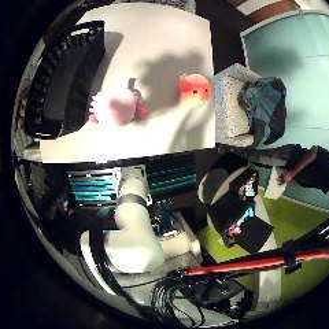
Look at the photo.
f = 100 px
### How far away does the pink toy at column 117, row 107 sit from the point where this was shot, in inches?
about 9.3 in

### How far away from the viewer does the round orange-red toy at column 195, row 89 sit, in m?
about 0.257 m

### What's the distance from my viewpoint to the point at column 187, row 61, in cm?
about 28.4 cm

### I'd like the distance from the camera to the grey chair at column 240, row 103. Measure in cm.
about 70.0 cm

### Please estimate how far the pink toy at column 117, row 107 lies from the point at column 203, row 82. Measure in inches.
about 10.8 in

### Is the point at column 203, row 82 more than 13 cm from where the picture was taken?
yes

